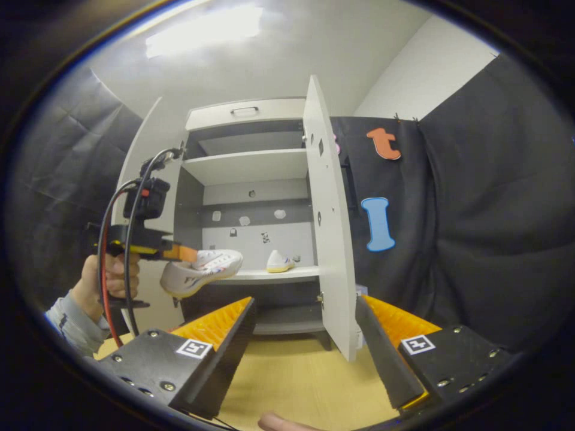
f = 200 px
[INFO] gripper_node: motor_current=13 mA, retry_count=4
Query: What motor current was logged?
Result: The logged motor current was 13 mA.
Query: How far back from the lens is the shoe cabinet at (249, 113) in cm? Reply in plain English.
Result: The estimated depth of the shoe cabinet at (249, 113) from the camera is 66 centimeters.
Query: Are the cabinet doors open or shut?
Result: The cabinet doors are open.
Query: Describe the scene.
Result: A white cabinet with shelves stands against a wall, with dark fabric hanging on both sides. A hand-held gripper on the left is at a white shoe, and another white shoe sits on a shelf. Colourful letter shapes hang on the dark fabric to the right.
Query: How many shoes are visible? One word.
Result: Two
